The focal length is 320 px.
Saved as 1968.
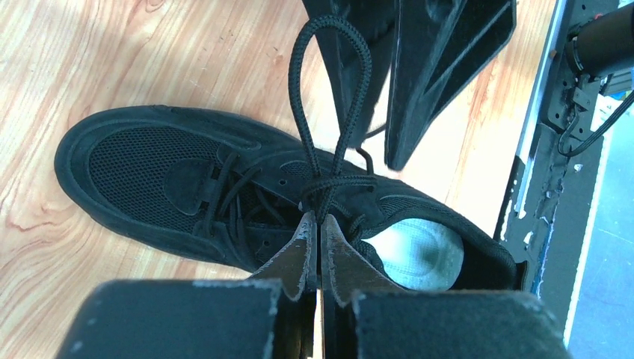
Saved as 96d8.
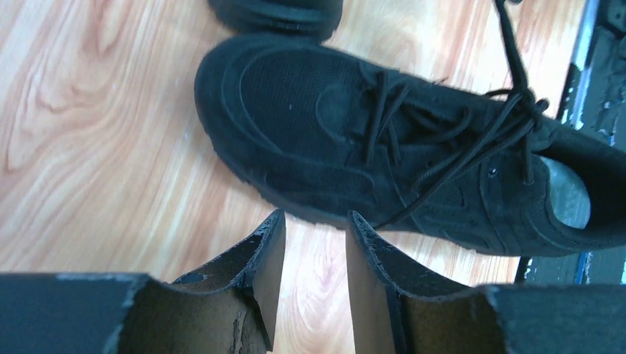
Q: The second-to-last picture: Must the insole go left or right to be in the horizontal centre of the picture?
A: Left
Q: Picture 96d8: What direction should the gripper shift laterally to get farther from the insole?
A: Left
